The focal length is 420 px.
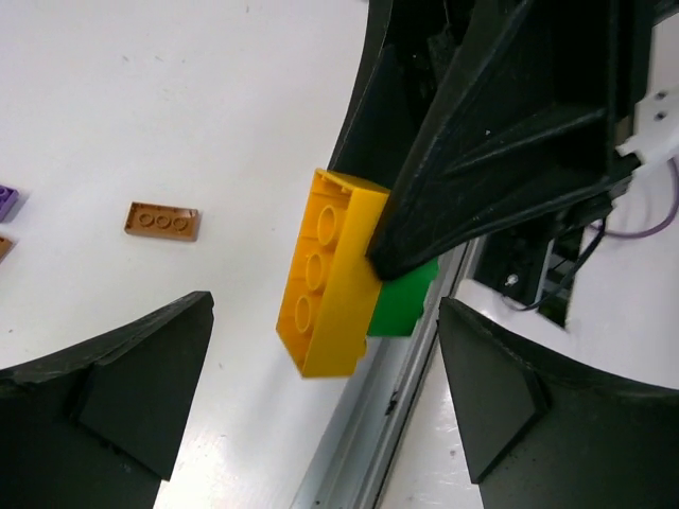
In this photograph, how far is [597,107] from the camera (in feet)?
0.39

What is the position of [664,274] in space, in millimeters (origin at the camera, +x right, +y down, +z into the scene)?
(398, 19, 504)

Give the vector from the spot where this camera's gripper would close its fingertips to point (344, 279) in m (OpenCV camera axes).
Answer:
(0.008, -0.010, -0.022)

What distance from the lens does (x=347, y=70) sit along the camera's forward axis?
54.9 cm

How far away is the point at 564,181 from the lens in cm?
13.2

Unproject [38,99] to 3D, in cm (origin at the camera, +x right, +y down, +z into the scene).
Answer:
(-32.7, -17.3, 44.8)

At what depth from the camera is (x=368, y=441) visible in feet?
1.22

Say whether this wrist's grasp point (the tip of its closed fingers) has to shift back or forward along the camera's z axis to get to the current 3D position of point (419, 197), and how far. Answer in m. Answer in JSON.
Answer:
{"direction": "back", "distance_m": 0.032}

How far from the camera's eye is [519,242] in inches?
18.46

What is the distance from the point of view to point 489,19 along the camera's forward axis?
0.10 meters

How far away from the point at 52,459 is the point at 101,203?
0.40 m

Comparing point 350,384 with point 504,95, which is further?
point 350,384

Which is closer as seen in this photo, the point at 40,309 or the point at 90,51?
the point at 40,309

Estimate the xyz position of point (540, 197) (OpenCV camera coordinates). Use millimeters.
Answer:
(64, -19, 131)

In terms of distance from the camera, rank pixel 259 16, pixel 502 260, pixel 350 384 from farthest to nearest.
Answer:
1. pixel 259 16
2. pixel 502 260
3. pixel 350 384

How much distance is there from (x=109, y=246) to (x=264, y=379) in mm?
195

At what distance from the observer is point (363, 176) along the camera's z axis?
6.06 inches

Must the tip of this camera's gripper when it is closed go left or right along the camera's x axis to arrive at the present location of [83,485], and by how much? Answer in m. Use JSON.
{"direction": "left", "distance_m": 0.043}

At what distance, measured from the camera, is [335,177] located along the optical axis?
13.3 centimetres

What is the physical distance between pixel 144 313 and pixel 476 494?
34.4 centimetres

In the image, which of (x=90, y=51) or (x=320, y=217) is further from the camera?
(x=90, y=51)

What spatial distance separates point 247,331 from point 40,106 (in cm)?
33.6

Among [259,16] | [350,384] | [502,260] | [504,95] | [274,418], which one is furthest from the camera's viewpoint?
[259,16]

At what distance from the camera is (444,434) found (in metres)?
0.38

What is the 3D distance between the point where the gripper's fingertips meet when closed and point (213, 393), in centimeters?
25.5

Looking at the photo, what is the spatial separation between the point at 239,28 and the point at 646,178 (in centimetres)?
58.7

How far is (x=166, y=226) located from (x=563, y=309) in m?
0.43
